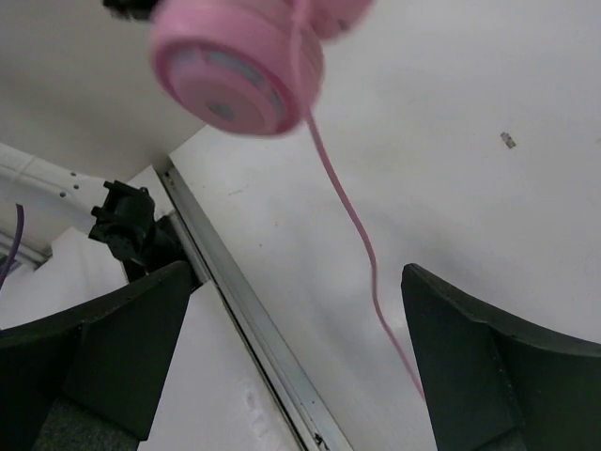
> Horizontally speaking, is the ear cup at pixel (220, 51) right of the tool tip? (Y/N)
N.
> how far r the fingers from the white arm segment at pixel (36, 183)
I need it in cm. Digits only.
43.9
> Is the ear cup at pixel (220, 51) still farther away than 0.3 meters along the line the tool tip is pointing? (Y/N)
N.
